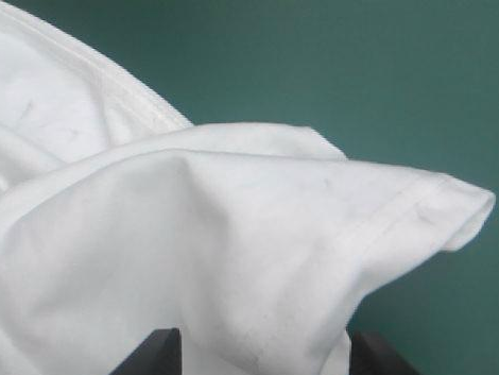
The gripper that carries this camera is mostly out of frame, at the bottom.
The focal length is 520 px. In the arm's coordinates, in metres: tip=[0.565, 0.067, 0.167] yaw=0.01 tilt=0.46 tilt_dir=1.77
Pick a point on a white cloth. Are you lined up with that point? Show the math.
White cloth: at (91, 222)
Where the gripper would land: (280, 332)
Offset right in the image ~ -0.052 m
Offset up in the image ~ 0.036 m
Image right, in the arm's axes = (cos(yaw), sin(yaw)) = (cos(0.01), sin(0.01)) = (1.000, 0.010)
Image up, in the arm's axes = (-sin(yaw), cos(yaw)) = (-0.010, 1.000)
Move = offset right * image right + offset up * image up = -0.052 * (1.000, 0.010) + 0.036 * (-0.010, 1.000) = (-0.052, 0.035) m
Goal = tip + move = (0.565, 0.067) + (-0.052, 0.035) = (0.513, 0.102) m
Distance to move = sqrt((-0.052)**2 + 0.035**2) = 0.063 m
Lined up (within 0.02 m)? 0.063 >= 0.02, so no
